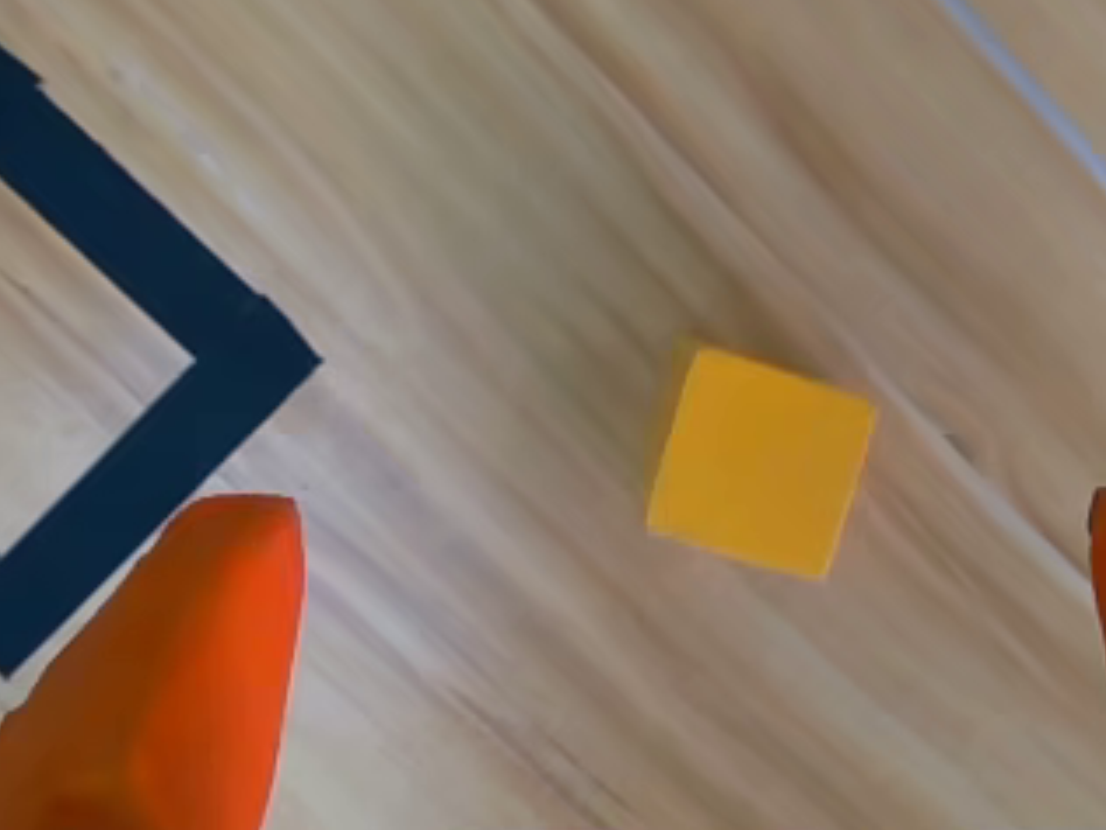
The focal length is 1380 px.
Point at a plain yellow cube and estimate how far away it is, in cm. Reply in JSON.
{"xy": [764, 453], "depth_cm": 27.4}
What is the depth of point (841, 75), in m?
0.304
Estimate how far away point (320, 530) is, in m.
0.309
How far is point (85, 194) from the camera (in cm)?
29.4
